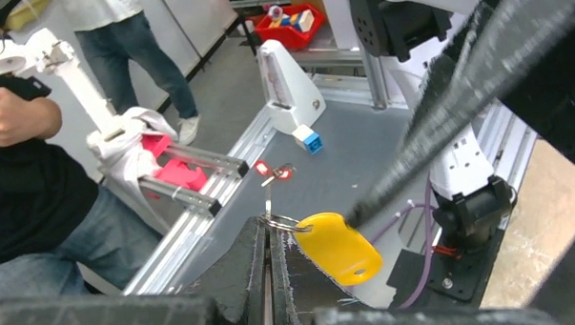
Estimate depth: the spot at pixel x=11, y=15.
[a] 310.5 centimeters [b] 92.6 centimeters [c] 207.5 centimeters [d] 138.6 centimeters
c
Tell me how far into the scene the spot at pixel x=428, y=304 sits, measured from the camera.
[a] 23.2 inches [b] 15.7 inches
a
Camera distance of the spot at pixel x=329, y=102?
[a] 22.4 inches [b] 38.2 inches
b
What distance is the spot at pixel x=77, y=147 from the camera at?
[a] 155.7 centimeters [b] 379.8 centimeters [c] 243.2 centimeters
c
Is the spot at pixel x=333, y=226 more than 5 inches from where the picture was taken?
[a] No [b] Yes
b
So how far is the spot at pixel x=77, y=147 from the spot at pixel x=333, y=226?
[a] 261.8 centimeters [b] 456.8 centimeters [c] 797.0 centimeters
a
